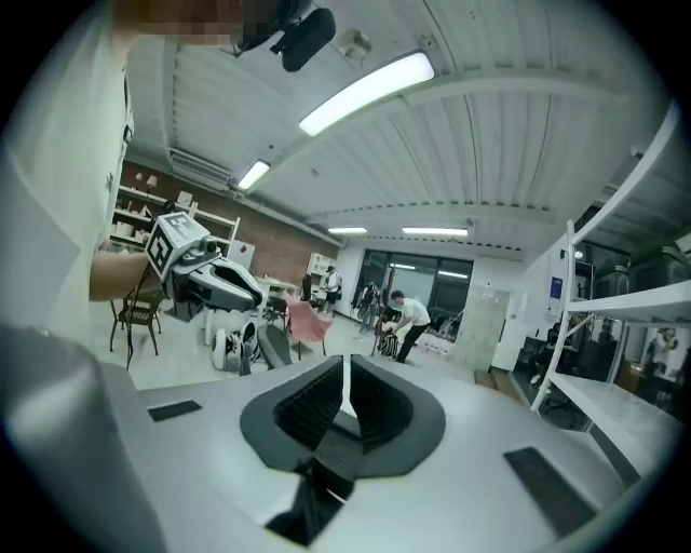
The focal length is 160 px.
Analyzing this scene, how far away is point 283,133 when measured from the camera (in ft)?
5.577

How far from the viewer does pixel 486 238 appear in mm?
2909

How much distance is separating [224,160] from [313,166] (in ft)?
6.104

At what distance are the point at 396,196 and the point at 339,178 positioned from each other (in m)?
1.047

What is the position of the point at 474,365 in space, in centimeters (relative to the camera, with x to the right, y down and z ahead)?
(282.5, 197.2, 276.0)

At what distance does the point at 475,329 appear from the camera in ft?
9.726

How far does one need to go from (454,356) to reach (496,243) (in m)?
2.776

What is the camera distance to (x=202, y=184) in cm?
275.5

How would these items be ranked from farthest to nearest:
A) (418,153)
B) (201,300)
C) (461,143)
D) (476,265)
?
(476,265) > (418,153) > (461,143) > (201,300)

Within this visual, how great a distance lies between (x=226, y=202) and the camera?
3.285 m

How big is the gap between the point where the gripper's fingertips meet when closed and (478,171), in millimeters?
2506

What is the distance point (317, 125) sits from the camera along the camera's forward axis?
3.816 ft

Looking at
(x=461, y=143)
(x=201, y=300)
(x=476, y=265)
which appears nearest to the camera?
(x=201, y=300)

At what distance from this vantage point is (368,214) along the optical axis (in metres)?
3.414

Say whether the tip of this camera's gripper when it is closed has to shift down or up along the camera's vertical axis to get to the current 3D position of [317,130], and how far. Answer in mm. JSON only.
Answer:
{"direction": "up", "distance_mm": 1398}

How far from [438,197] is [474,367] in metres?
3.564

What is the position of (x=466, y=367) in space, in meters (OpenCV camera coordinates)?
(2.695, 2.045, 2.848)

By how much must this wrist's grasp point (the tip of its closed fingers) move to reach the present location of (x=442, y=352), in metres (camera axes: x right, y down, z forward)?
(2.397, 1.853, 3.372)

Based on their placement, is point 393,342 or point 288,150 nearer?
point 288,150

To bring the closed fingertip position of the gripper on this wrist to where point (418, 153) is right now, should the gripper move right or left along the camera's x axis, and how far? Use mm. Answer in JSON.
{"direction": "right", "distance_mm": 885}

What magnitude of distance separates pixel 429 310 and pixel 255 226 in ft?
17.058

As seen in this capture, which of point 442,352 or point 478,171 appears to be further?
point 442,352

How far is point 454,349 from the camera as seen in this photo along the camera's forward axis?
315.5 centimetres

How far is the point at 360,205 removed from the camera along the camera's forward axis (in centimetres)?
342.1

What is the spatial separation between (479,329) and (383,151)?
3870 mm

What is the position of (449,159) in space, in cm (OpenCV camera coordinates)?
(123.4, -136.9, 150.0)

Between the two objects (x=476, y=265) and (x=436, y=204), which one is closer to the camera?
(x=436, y=204)
